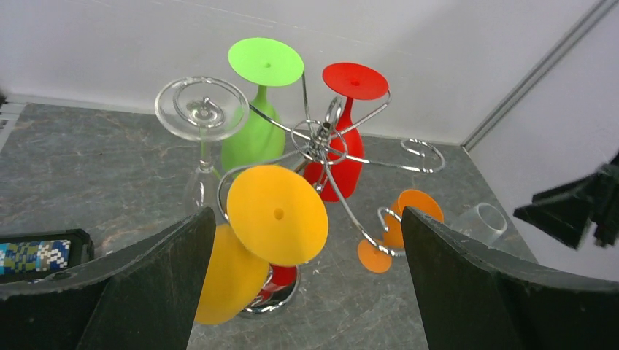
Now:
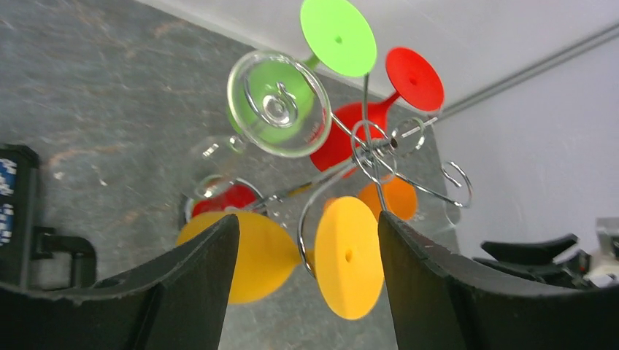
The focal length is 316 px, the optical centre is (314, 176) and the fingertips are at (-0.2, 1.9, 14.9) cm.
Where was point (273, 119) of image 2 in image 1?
[201, 121]
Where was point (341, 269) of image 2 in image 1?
[266, 224]
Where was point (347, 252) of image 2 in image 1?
[276, 211]
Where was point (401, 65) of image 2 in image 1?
[340, 74]
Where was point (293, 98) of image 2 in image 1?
[219, 106]
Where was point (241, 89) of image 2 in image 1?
[170, 105]
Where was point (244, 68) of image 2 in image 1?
[169, 91]
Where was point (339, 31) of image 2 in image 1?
[266, 60]
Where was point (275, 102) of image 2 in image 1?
[202, 110]
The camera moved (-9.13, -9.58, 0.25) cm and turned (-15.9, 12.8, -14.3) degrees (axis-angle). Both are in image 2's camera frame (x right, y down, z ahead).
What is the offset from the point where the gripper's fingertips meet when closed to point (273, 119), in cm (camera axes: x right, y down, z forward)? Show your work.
Same point in image 1: (201, 121)
Lens distortion: small
Without the rotation = (201, 121) rotated by (15.9, -12.8, 14.3) degrees = (129, -33)
Shift in y = -33 − 119 = -152 px
Pixels from centre = -33 − 176 = -209 px
Depth = (focal length × move down − pixels from centre × move ahead) / shift = (316 × (-9.58) − (-209) × 0.25) / (-152) = (-3027.28 − (-52.25)) / (-152) = -2975.03 / (-152) = 19.6 cm
Right of the camera = (x − centre x) × depth / focal length = (273 − 314) × 19.6 / 316 = -2.5 cm
Down from the camera = (y − centre y) × depth / focal length = (119 − 176) × 19.6 / 316 = -3.5 cm
Offset = (right, down, depth) − fingertips = (-2.5, -3.5, 19.6) − (-0.2, 1.9, 14.9) = (-2.3, -5.4, 4.7) cm
Between the fingers? no
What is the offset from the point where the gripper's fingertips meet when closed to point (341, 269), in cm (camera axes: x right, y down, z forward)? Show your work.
Same point in image 1: (266, 224)
Lens distortion: small
Without the rotation = (266, 224) rotated by (15.9, -12.8, 14.3) degrees = (190, 113)
Shift in y = 113 − 269 = -156 px
Pixels from centre = 113 − 176 = -63 px
Depth = (focal length × move down − pixels from centre × move ahead) / shift = (316 × (-9.58) − (-63) × 0.25) / (-156) = (-3027.28 − (-15.75)) / (-156) = -3011.53 / (-156) = 19.3 cm
Right of the camera = (x − centre x) × depth / focal length = (341 − 314) × 19.3 / 316 = 1.6 cm
Down from the camera = (y − centre y) × depth / focal length = (269 − 176) × 19.3 / 316 = 5.7 cm
Offset = (right, down, depth) − fingertips = (1.6, 5.7, 19.3) − (-0.2, 1.9, 14.9) = (1.8, 3.8, 4.4) cm
Between the fingers? no
